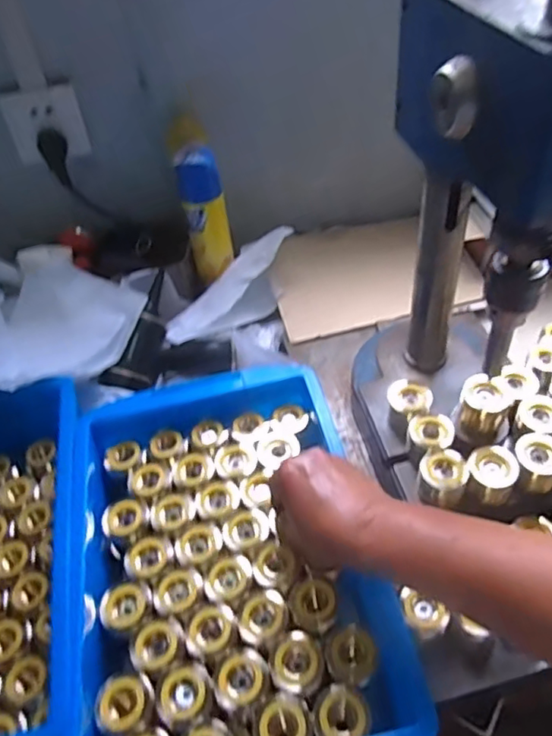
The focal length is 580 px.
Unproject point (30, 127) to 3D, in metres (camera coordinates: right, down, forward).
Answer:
(-0.292, -0.288, 0.684)

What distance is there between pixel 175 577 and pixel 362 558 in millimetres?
183

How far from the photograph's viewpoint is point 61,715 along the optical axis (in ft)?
1.31

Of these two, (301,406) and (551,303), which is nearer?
(301,406)

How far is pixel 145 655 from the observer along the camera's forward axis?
1.486 feet

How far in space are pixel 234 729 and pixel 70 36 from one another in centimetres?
69.9

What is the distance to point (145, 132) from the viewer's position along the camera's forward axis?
71.9 cm

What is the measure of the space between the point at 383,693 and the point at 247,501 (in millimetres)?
189

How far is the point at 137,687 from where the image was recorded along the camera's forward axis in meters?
0.44

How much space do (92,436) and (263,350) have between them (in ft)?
0.73

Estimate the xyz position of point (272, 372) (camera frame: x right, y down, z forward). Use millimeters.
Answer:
(-4, 4, 598)

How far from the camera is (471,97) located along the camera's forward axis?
34.0 cm

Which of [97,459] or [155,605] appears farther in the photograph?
[97,459]

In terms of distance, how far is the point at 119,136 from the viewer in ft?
2.35

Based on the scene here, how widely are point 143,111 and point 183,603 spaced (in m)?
0.56

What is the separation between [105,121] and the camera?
0.70 metres

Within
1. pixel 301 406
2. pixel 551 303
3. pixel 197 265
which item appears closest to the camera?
pixel 301 406

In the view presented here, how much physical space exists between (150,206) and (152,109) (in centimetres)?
12.0

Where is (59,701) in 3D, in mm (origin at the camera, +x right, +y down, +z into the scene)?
(-146, 224, 404)

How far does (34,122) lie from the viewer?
682 millimetres

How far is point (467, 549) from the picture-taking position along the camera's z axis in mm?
344

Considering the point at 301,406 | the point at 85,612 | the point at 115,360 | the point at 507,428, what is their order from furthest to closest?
the point at 115,360
the point at 301,406
the point at 507,428
the point at 85,612

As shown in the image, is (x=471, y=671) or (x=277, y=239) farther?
(x=277, y=239)
